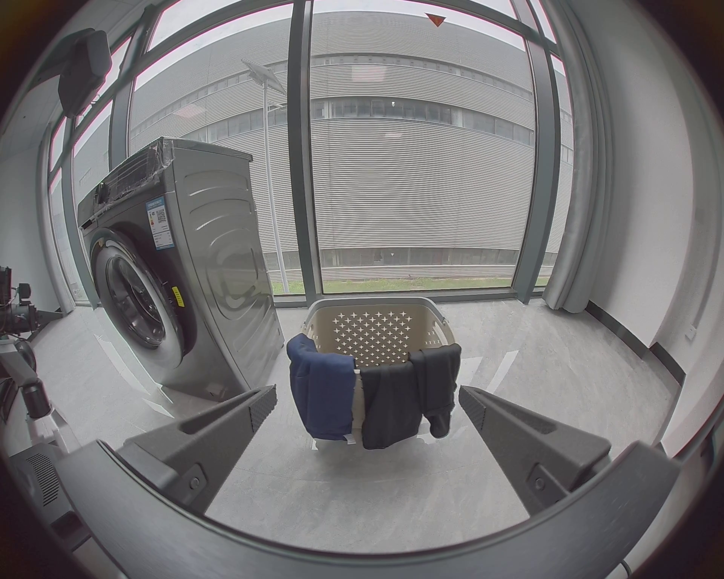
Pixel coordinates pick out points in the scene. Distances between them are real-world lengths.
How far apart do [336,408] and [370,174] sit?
104.4 cm

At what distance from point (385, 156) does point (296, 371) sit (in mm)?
1052

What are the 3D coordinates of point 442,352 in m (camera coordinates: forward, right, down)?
(0.380, 0.165, 0.131)

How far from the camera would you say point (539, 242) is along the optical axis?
3.282 feet

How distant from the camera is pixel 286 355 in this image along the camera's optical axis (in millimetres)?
848

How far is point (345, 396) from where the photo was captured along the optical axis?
0.378 meters

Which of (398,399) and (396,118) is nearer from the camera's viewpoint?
(398,399)

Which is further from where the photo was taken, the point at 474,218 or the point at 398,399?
the point at 474,218

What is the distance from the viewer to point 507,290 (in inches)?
50.16

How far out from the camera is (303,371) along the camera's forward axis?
370 millimetres

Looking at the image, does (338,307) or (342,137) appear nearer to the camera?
(338,307)

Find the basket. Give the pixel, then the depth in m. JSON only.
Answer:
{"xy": [376, 332], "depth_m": 0.654}

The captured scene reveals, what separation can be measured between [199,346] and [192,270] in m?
0.226

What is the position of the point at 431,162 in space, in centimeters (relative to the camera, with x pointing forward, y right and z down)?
(92.9, 37.6, -69.2)

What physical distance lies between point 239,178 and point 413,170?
2.784 ft

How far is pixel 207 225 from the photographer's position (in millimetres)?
398

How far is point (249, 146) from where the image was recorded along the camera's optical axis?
81.2 cm

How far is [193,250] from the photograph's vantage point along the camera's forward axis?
1.173 ft
